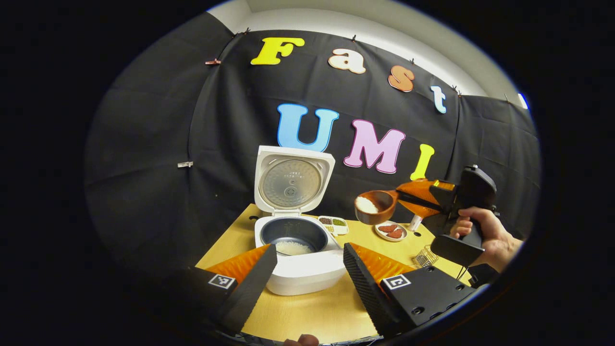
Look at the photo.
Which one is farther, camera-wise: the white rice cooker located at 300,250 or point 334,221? Point 334,221, by depth.
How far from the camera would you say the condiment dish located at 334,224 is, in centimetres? 75cm from the camera.
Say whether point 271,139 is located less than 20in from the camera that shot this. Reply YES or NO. NO
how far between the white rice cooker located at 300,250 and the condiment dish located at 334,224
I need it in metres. Roughly 0.32m.
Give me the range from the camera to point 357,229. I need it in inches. I'd say 29in.
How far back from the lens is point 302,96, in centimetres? Point 302,96 sits about 72cm away.
